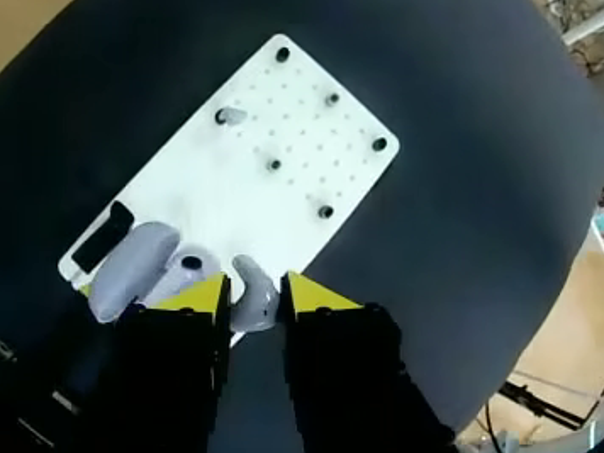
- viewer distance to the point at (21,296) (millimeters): 260
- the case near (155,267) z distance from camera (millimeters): 129
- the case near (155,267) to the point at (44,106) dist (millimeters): 250
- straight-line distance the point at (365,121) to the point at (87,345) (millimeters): 334
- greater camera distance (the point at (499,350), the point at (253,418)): point at (499,350)
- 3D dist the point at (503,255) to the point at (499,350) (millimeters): 126
